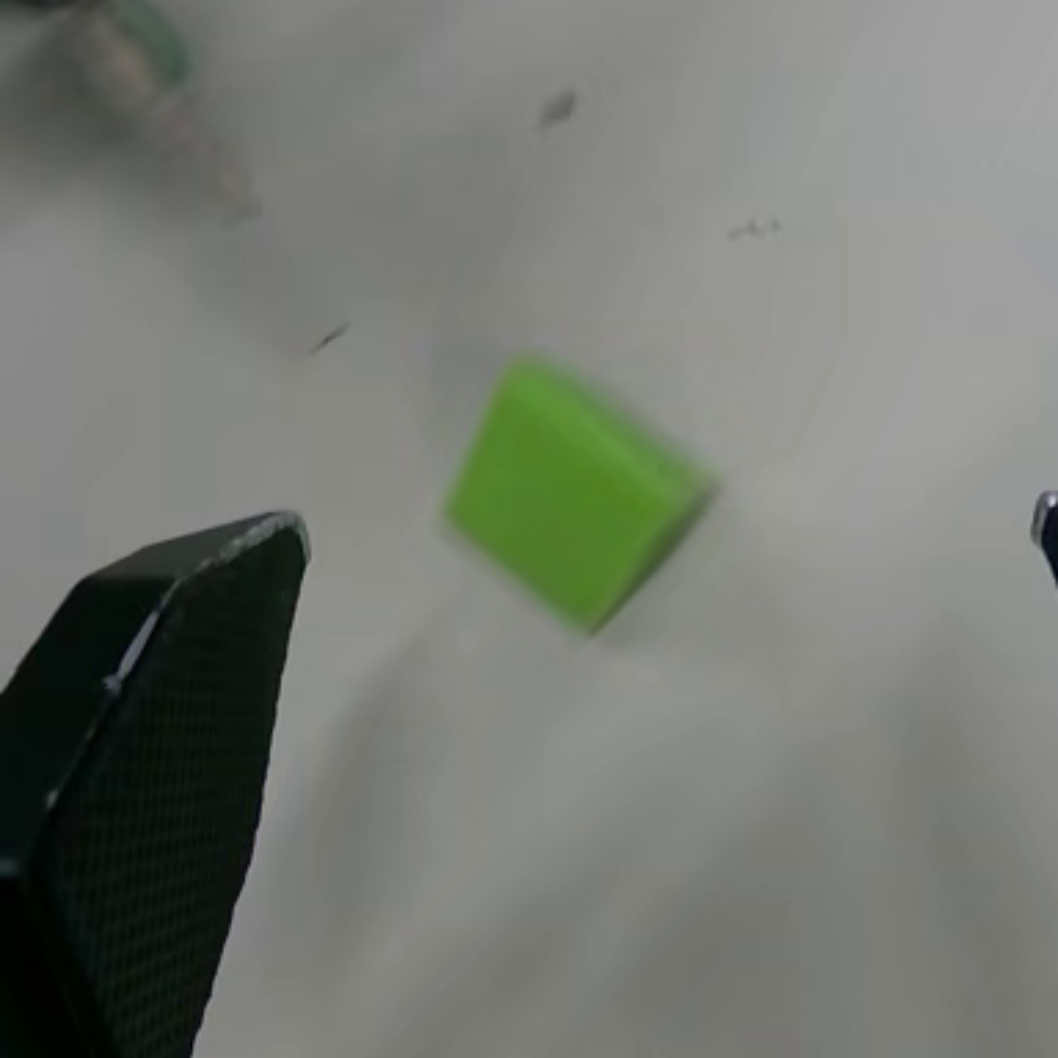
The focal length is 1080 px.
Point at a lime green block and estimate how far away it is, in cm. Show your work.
Position in the image: (574, 494)
Endpoints: (483, 430), (657, 560)
Size in pixels = √((657 - 483)² + (560 - 430)²) = 217 px
Physical size ≈ 3.1 cm
Depth = focal length · physical size / size in pixels = 1080 · 3.1 / 217 = 15.4 cm
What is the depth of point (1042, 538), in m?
0.102
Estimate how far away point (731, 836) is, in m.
0.139
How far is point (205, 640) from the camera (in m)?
0.077
